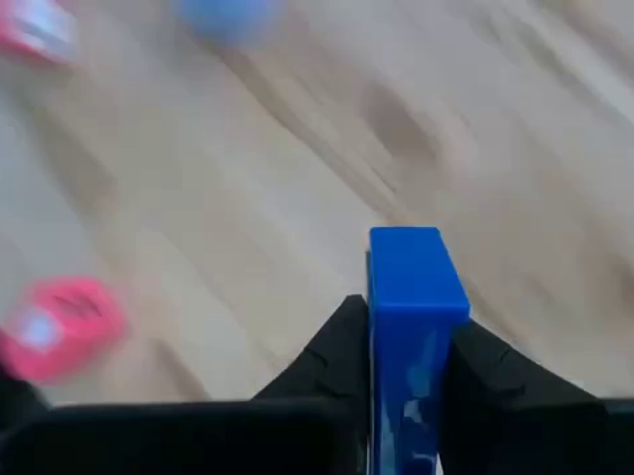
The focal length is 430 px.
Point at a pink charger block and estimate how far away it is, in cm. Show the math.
Pixel: (68, 322)
Endpoints: (29, 293), (83, 365)
Apparent span = sqrt((83 - 29)^2 + (365 - 293)^2) = 90 px
Physical span: about 4.6 cm
Depth = focal length * physical span / apparent span = 430 * 4.6 / 90 = 22.0 cm
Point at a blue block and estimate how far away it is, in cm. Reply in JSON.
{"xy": [418, 296], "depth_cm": 7.7}
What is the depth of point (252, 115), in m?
0.19
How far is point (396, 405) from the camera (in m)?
0.08
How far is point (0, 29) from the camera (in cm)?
19.8
